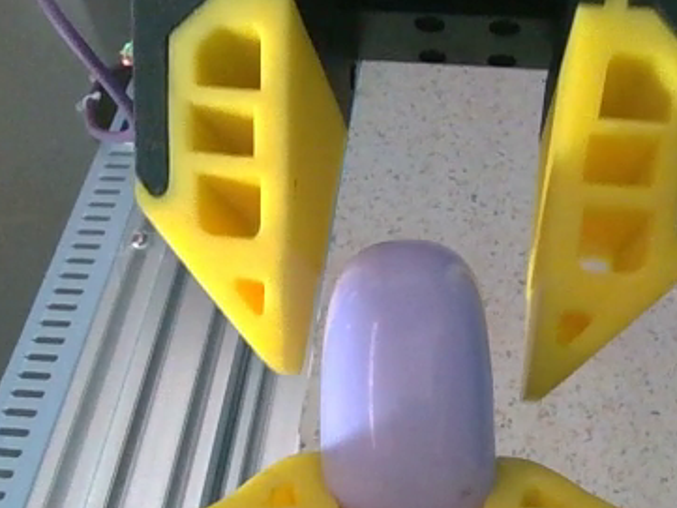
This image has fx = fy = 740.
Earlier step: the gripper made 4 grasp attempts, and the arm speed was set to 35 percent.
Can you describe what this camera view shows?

Yellow gripper fingers with cut-out holes surround a smooth, rounded light purple object. Below is a pale speckled surface, with grooved metal rails and a slotted strip along the left. A purple cable hangs in the upper left corner.

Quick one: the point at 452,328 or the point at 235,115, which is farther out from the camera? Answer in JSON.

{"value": "point at 235,115"}

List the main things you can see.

Yellow gripper fingers, a rounded purple object, a speckled surface, metal rails, a purple cable.

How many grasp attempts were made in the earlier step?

The gripper made 4 grasp attempts.

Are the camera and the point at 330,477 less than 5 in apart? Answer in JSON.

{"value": true}

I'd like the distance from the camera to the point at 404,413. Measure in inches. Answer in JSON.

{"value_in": 3.1}

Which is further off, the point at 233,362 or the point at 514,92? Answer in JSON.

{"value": "point at 514,92"}

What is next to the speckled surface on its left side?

Grooved metal rails run next to the speckled surface on its left.

